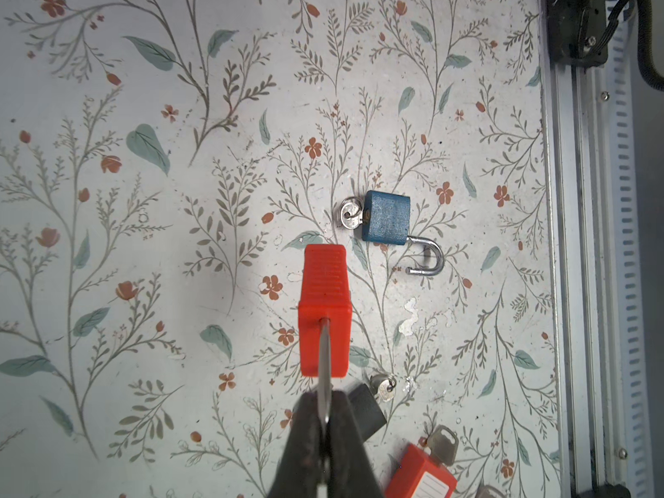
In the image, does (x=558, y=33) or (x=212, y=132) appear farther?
(x=558, y=33)

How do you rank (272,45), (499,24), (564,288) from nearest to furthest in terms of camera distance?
1. (272,45)
2. (499,24)
3. (564,288)

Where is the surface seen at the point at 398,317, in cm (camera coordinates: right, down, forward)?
(5.4, 5.4, 24.0)

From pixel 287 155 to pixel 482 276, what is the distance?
20.1 centimetres

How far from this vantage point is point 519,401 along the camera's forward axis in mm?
277

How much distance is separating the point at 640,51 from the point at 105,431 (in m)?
0.585

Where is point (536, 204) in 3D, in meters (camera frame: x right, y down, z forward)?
(0.203, -0.042, 0.287)

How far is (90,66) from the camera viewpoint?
17.7 centimetres

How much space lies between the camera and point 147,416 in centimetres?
18.4

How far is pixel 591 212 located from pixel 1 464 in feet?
1.702

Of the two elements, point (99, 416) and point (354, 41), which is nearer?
point (99, 416)

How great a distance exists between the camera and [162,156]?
189mm

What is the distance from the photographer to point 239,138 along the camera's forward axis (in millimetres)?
203

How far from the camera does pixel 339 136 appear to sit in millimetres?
226

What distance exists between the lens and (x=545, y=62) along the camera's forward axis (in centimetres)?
29.3

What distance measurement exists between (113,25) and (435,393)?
35.4 centimetres

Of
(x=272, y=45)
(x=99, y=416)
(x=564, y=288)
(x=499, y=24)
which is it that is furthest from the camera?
(x=564, y=288)

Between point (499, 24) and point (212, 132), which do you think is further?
point (499, 24)

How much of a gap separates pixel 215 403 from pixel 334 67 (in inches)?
10.02

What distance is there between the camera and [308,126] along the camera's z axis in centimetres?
21.9

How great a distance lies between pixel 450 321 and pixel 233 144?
226mm

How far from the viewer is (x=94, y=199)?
177 mm

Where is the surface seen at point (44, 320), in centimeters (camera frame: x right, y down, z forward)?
(-17.8, 4.1, 16.8)
